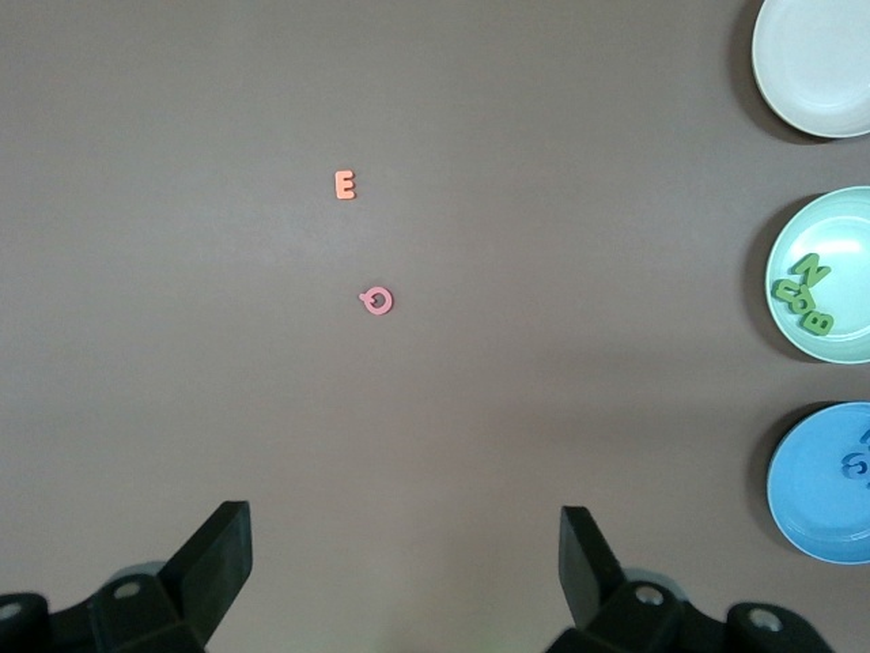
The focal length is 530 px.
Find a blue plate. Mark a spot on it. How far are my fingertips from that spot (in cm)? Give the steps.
Where the fingertips would meet: pixel (406, 531), depth ≈ 16.4 cm
Blue plate: pixel (820, 465), depth ≈ 63.1 cm
Forward = object depth − fingertip depth = 63.1 − 16.4 = 46.7 cm
Right of the fingertips ≈ 47.1 cm
Down from the fingertips ≈ 9.9 cm
Total distance = √(forward² + right² + down²) = √(46.7² + 47.1² + 9.9²) = 67.1 cm
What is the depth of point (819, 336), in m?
0.610
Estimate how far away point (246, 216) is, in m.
0.627
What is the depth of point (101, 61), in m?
0.613
